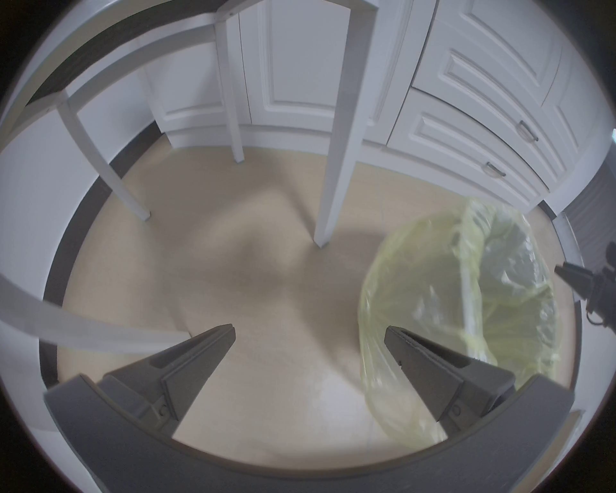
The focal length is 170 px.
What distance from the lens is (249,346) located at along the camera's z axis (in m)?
0.25

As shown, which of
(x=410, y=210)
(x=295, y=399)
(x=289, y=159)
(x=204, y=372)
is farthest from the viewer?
(x=289, y=159)

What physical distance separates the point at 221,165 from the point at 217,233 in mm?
260

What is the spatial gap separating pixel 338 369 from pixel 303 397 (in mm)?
77

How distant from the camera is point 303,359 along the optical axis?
250mm

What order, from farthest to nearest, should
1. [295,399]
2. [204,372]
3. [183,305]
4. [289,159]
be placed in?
1. [289,159]
2. [183,305]
3. [295,399]
4. [204,372]

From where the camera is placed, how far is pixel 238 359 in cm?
24.2

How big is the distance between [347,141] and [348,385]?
0.35 m

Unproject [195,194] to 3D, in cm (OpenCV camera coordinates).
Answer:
(-31.0, -14.5, 39.8)

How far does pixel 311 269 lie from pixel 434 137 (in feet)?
1.62

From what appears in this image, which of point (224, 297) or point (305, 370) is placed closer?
point (305, 370)

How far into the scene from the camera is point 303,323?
10.95 inches

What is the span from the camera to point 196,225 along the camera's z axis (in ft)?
1.16

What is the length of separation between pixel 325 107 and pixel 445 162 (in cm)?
40.0

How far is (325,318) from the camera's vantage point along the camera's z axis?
0.930 feet

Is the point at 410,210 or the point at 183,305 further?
the point at 410,210

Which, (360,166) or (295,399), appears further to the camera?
(360,166)

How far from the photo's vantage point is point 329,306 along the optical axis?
11.53 inches

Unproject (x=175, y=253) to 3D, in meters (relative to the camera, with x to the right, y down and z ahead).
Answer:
(-0.302, 0.014, 0.320)

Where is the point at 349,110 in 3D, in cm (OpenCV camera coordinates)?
(3.6, -11.9, 11.7)

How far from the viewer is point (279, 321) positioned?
277 mm

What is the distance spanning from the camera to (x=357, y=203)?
16.13 inches

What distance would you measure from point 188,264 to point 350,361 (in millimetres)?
374
